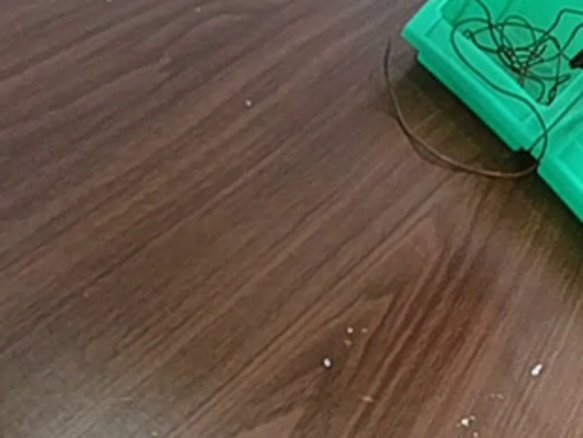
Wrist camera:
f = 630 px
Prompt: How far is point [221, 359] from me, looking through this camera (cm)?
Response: 26.8 centimetres

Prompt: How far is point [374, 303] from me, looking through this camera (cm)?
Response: 31.3 centimetres

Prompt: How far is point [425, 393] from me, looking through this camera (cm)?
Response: 29.2 centimetres

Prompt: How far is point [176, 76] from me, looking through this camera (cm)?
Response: 36.3 centimetres

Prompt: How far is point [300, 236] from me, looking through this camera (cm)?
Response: 32.2 centimetres

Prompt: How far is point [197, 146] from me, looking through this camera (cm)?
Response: 33.6 centimetres

